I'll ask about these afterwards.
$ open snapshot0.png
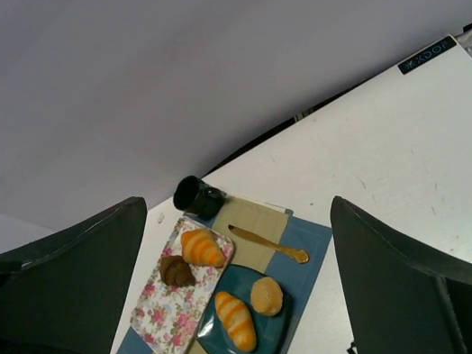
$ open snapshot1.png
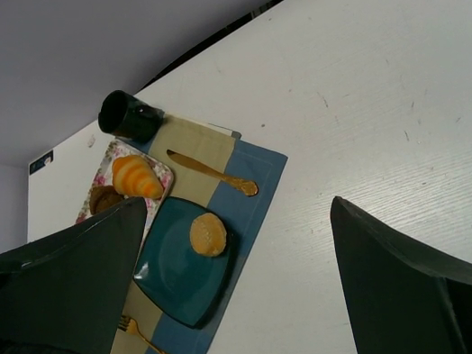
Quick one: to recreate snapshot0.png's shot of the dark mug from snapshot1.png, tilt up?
yes

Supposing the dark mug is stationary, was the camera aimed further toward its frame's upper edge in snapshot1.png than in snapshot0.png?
no

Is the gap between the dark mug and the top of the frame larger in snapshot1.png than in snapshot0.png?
no

